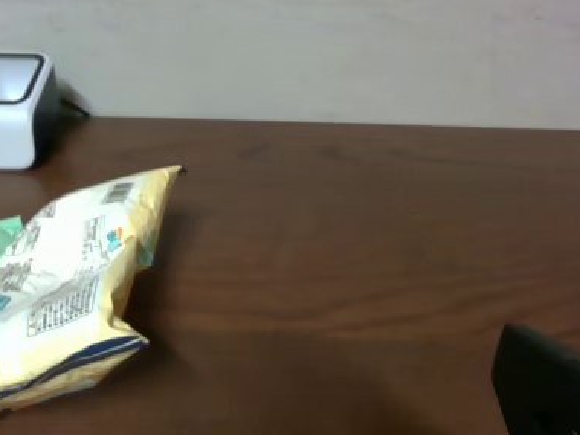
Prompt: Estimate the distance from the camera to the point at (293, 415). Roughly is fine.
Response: The distance between the lens and the point at (293, 415) is 274 millimetres.

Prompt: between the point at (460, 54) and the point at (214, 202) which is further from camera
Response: Of the pair the point at (460, 54) and the point at (214, 202), the one farther out is the point at (460, 54).

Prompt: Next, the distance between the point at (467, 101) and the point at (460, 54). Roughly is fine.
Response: The distance separating the point at (467, 101) and the point at (460, 54) is roughly 60 millimetres.

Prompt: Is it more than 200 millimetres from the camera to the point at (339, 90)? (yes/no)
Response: yes

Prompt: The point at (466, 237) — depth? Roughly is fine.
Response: From the lens, the point at (466, 237) is about 429 millimetres away.

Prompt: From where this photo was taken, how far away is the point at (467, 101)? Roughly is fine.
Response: The depth at the point at (467, 101) is 615 millimetres.

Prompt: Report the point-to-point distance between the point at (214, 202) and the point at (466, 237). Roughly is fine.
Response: From the point at (214, 202) to the point at (466, 237) it is 216 millimetres.

